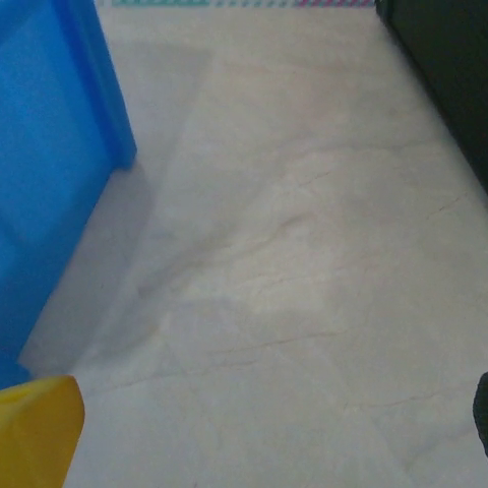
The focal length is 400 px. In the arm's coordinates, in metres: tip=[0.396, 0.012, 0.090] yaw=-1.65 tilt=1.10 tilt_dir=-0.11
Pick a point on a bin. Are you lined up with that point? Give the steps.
Bin: pixel (42, 131)
Where the gripper would land, going straight down: (269, 453)
Gap right in the image ≈ -0.092 m
Gap up in the image ≈ 0.103 m
Image right, in the arm's axes = (cos(yaw), sin(yaw)) = (cos(-1.65), sin(-1.65)) = (-0.079, -0.997)
Image up, in the arm's axes = (-sin(yaw), cos(yaw)) = (0.997, -0.079)
Move = gap right · image right + gap up · image up = -0.092 · (-0.079, -0.997) + 0.103 · (0.997, -0.079) = (0.110, 0.084) m
Target = tip + move = (0.396, 0.012) + (0.110, 0.084) = (0.506, 0.096) m
Distance to move = √(0.110² + 0.084²) = 0.138 m
Lined up (within 0.02 m)? 0.138 ≥ 0.02, so no
